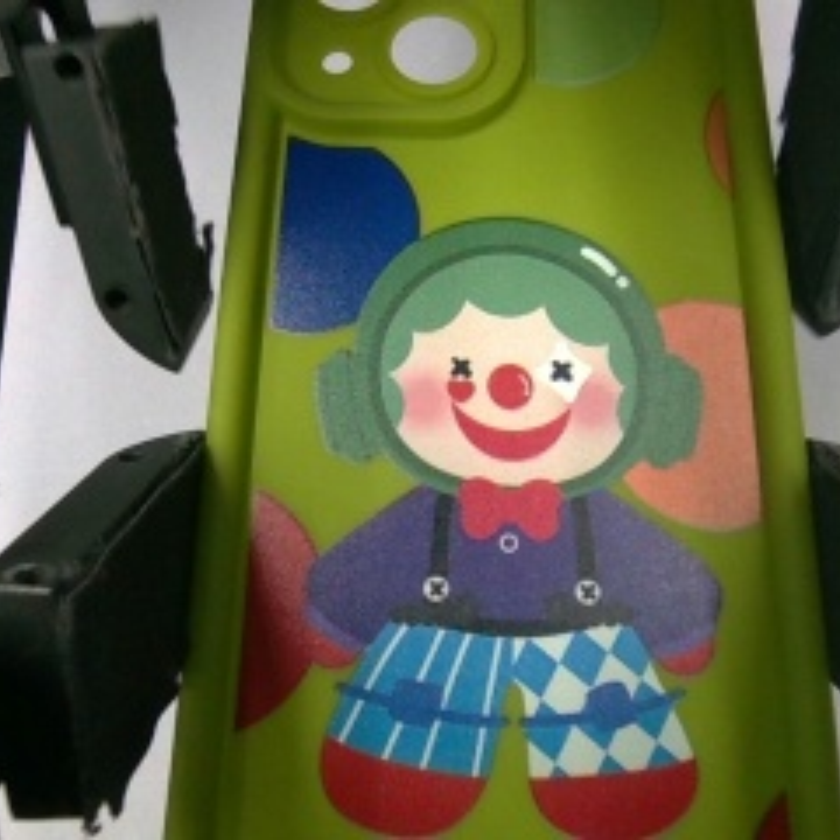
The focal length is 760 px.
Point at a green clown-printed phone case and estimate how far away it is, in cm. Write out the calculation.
Pixel: (509, 656)
Edge pixels: (211, 420), (796, 420)
Size in pixels = 796 - 211 = 585 px
Physical size ≈ 6.6 cm
Distance = focal length × physical size / size in pixels = 760 × 6.6 / 585 = 8.6 cm
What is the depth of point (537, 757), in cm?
7.8
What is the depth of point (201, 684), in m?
0.079
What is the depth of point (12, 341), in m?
0.199
